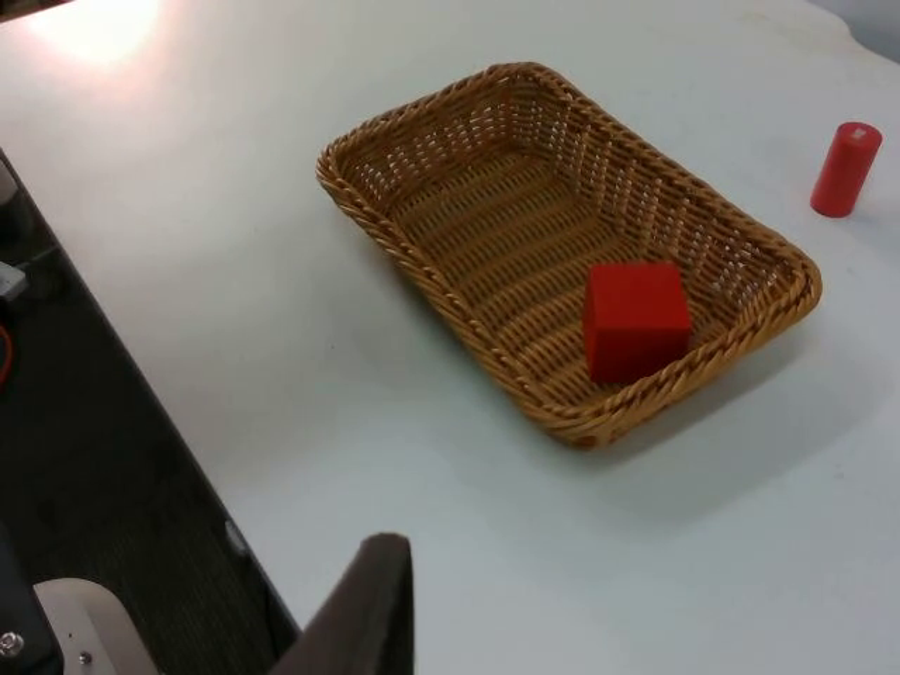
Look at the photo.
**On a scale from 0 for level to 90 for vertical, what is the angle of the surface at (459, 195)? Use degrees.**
1 deg

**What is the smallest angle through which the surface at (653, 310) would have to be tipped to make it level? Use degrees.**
2 deg

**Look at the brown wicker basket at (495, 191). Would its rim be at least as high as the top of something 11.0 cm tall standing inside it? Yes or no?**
no

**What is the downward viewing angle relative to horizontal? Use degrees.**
46 deg

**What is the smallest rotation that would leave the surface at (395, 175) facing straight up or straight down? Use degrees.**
64 deg

